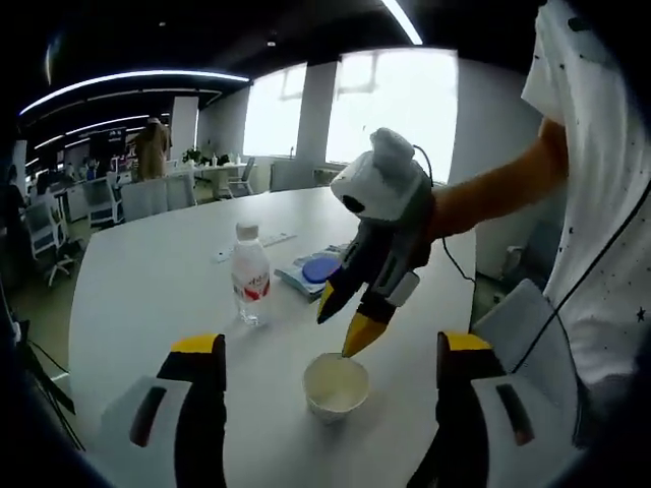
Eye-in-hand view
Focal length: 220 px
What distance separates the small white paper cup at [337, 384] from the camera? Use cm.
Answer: 21.9
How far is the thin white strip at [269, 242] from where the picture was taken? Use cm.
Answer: 63.7
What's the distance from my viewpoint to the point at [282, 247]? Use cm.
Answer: 61.9
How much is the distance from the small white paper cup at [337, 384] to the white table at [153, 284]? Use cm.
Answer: 44.7
